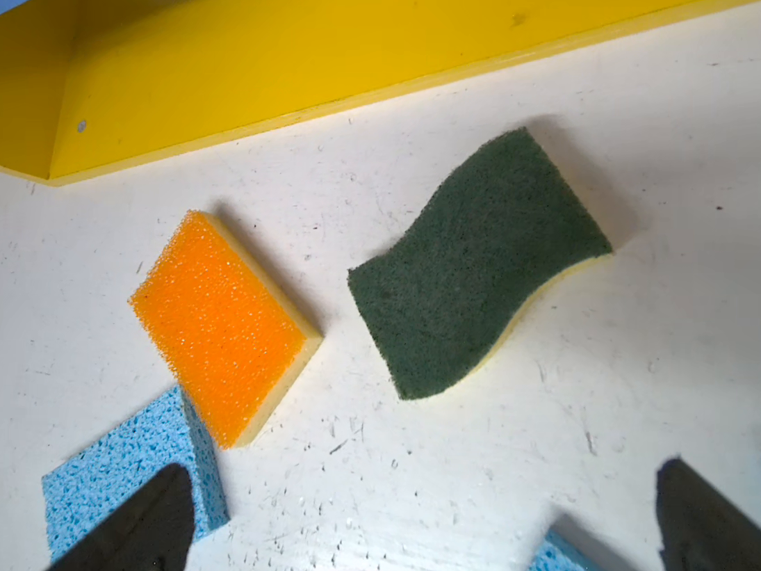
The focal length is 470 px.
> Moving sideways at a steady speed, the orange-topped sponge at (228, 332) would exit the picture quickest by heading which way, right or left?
left
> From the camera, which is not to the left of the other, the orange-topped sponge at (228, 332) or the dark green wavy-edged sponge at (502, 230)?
the dark green wavy-edged sponge
